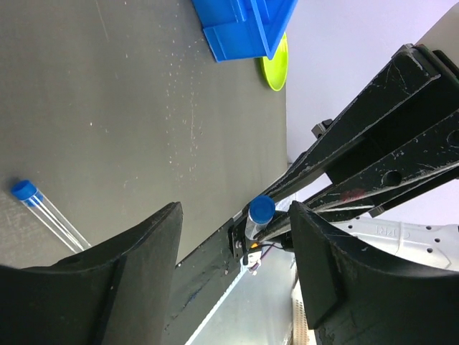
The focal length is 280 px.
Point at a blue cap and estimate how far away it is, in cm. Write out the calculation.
Pixel: (262, 208)
Edges: (262, 195), (262, 223)
Span in the image = 223 - 195 = 28 px
Real span ~ 1.4 cm
Depth = focal length * real span / span in the image = 280 * 1.4 / 28 = 14.0 cm
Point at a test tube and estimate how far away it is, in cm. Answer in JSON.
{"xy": [24, 190], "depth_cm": 19.1}
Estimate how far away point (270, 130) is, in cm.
62.7
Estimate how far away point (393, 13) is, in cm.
61.1
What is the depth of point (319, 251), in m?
0.092
